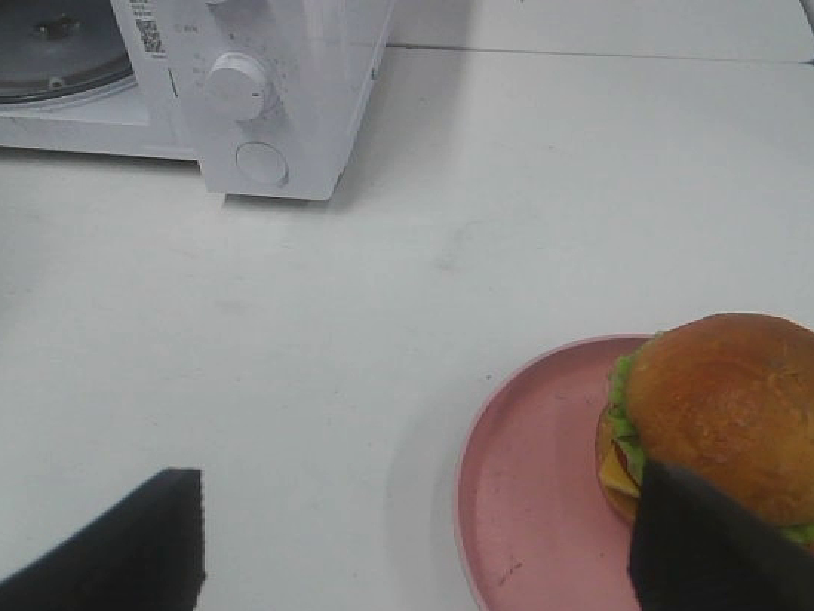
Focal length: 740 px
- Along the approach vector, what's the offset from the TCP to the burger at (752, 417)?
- 169mm.
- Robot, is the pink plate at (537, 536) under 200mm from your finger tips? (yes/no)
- No.
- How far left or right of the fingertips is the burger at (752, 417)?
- Right by 141mm.
